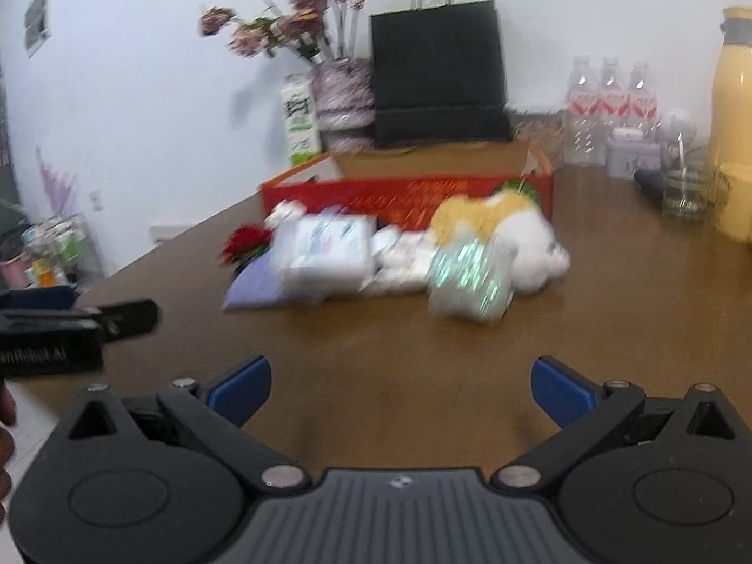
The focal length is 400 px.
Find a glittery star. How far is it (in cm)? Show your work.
Position in the image: (470, 284)
Opposite edges: (429, 269), (511, 285)
Size in pixels = sqrt((511 - 429)^2 + (285 - 269)^2) = 84 px
Real size ≈ 6.0 cm
Depth = focal length * real size / size in pixels = 400 * 6.0 / 84 = 28.6 cm
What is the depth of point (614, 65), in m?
0.65
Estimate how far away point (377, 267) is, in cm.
33.2
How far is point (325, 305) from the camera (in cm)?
33.1
